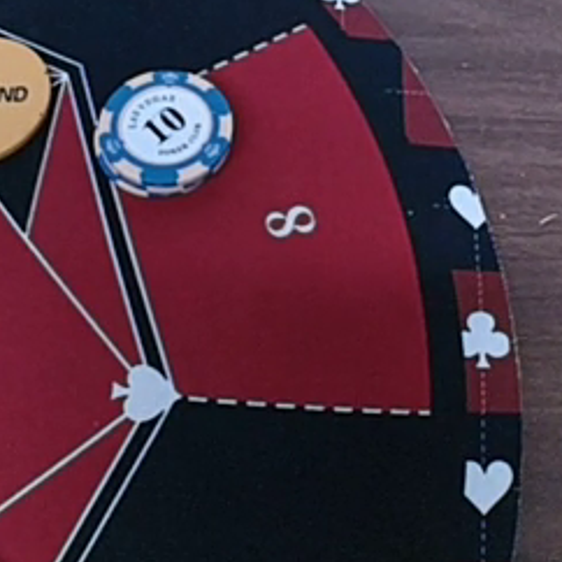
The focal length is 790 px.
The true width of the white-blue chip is 4.1 cm.
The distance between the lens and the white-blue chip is 23.0 cm.
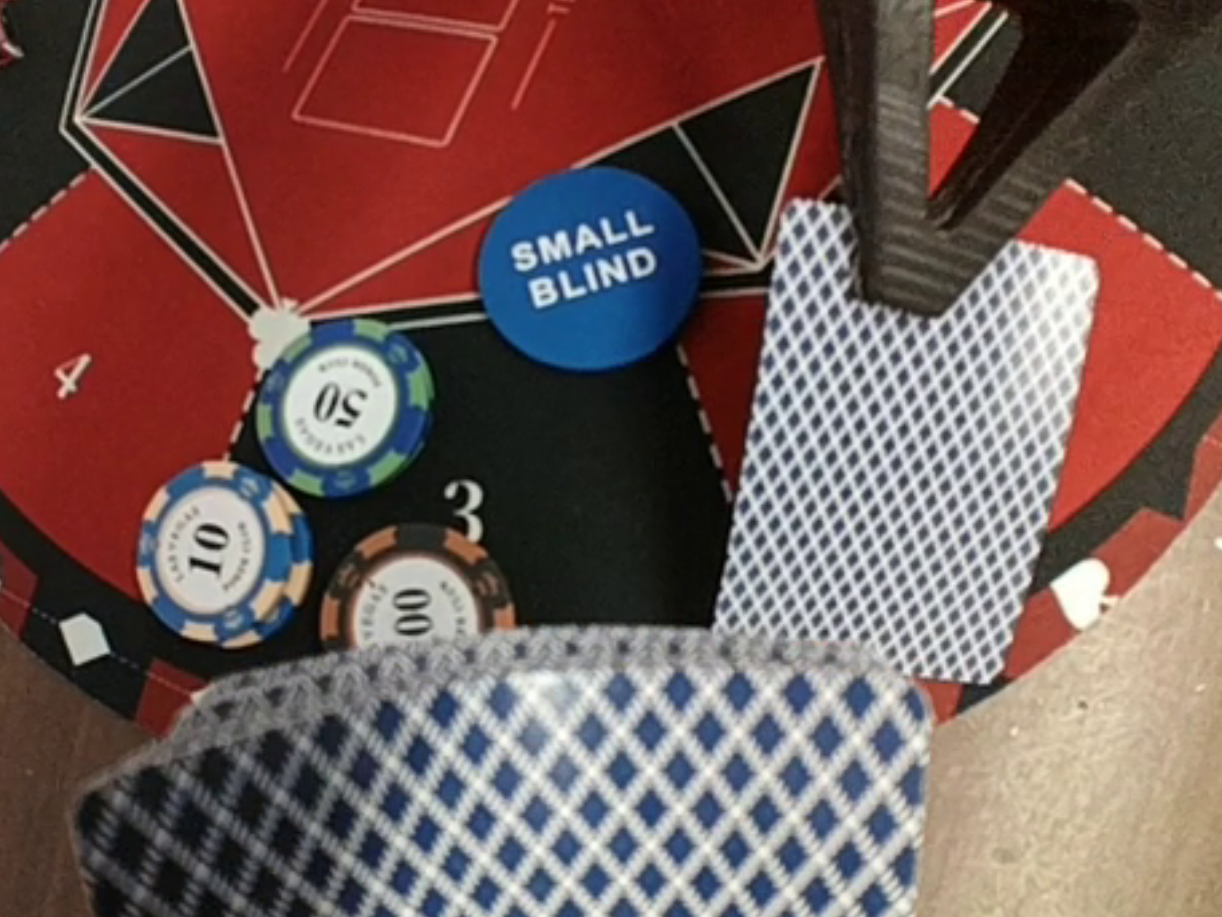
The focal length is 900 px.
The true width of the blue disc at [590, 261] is 4.8 cm.
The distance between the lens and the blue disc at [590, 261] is 19.1 cm.
